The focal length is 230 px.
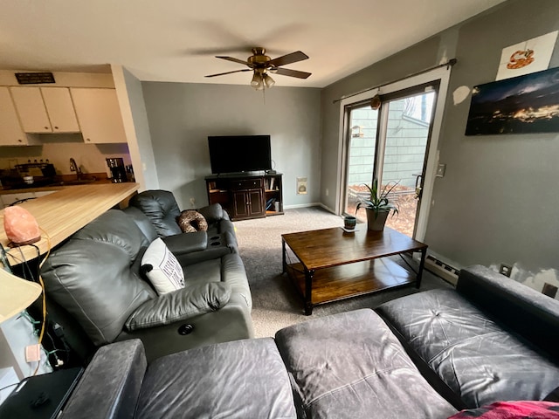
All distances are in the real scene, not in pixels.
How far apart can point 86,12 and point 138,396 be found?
96.2 inches

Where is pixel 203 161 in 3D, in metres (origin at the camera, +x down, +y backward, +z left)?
(-0.87, -4.06, 1.37)

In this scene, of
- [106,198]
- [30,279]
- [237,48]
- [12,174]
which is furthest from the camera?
[12,174]

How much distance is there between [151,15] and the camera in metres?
1.72

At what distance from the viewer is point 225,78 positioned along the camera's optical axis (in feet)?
11.5

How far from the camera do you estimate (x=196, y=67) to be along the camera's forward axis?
2.94 metres

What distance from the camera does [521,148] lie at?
1661 millimetres

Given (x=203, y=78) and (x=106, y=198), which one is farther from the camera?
(x=203, y=78)

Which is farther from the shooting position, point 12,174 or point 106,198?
point 12,174

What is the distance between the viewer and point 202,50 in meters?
2.39

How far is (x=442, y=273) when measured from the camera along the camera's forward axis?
2307 mm

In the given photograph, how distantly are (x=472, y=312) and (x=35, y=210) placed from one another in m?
2.76

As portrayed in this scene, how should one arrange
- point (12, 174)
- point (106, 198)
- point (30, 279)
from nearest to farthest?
point (30, 279)
point (106, 198)
point (12, 174)

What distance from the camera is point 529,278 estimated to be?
1705 mm

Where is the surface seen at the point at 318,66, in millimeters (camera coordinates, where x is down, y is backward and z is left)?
(-1906, -3031, -519)

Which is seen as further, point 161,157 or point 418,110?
point 161,157

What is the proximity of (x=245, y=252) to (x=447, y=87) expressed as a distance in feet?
9.00

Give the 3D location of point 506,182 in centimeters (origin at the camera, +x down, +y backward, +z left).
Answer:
(-21, -177, -176)

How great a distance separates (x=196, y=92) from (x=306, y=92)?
1.94m

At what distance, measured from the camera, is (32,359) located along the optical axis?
101 cm

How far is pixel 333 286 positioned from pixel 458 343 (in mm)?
1073

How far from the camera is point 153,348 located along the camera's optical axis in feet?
3.76

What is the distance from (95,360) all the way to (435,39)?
11.1 ft
